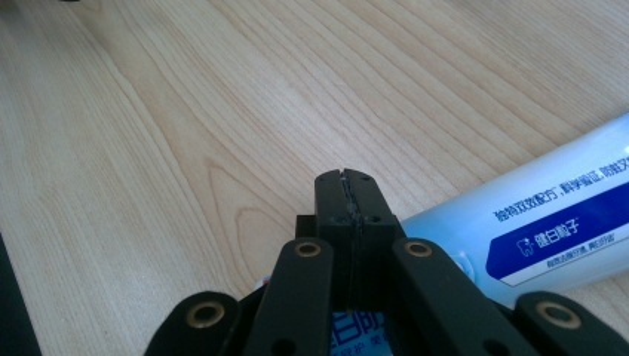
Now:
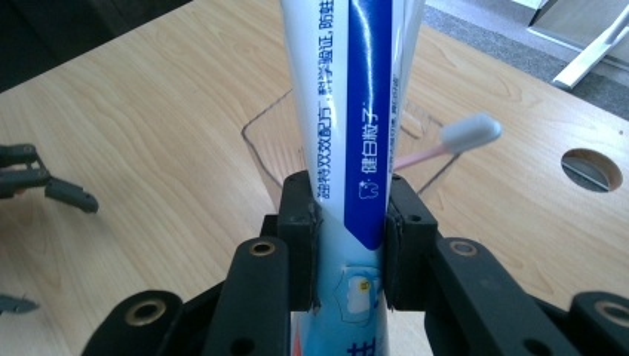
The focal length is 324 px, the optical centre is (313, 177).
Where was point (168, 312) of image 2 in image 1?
on the gripper
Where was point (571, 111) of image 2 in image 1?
out of view
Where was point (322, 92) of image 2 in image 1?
moved
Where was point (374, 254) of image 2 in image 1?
moved
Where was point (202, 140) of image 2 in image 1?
out of view
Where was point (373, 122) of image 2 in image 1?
moved
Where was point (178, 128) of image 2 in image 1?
out of view
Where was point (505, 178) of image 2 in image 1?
out of view
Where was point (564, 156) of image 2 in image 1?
out of view
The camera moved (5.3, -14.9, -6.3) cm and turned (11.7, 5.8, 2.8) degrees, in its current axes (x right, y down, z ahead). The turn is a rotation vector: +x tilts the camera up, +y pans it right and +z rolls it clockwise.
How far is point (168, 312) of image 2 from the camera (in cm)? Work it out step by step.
Same point in image 1: it moves with the camera, so can't triangulate
Depth ≈ 5.7 cm
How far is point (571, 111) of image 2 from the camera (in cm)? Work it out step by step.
Same point in image 1: out of view, so can't triangulate
Depth ≈ 33.9 cm
